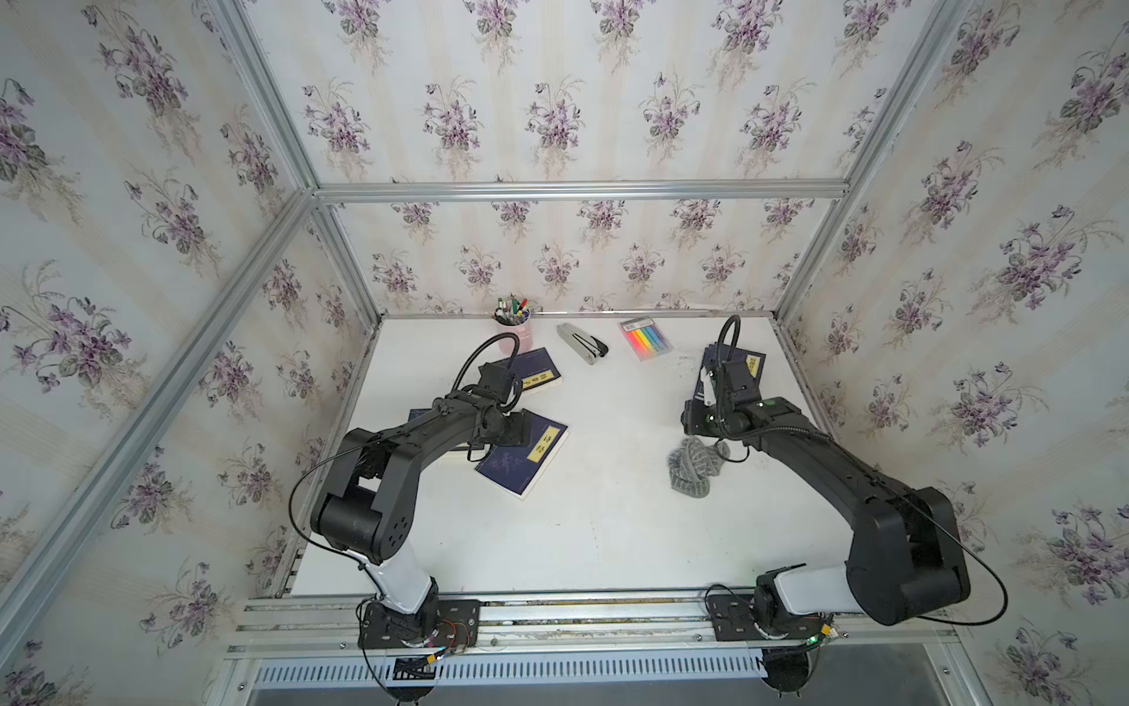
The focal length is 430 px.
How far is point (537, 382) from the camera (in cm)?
106.5
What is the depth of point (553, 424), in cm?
98.3
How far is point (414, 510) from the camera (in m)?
0.516
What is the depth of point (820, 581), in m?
0.564
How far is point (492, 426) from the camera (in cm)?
71.1
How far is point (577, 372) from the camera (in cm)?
111.0
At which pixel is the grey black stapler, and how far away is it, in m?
(589, 352), 1.121 m
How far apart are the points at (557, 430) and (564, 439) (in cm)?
2.9
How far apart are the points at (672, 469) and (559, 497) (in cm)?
24.8
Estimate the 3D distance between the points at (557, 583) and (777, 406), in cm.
50.2
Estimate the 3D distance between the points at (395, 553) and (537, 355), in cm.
69.5
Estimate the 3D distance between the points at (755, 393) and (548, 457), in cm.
44.5
